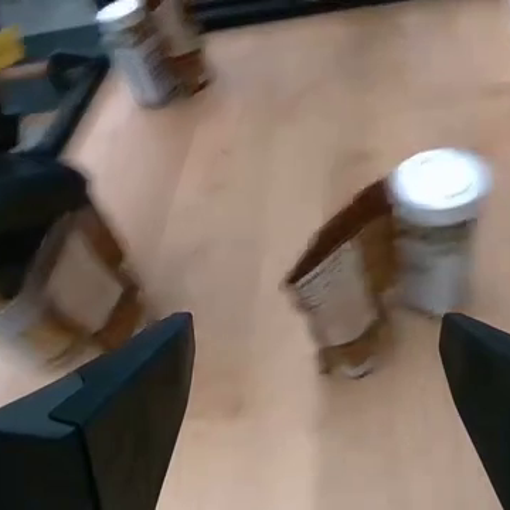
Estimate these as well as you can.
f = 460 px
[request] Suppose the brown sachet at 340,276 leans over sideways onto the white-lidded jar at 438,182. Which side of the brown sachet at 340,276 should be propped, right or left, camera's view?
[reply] right
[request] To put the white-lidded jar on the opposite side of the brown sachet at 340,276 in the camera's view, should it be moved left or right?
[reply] left
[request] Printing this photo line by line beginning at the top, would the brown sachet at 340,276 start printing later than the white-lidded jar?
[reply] yes
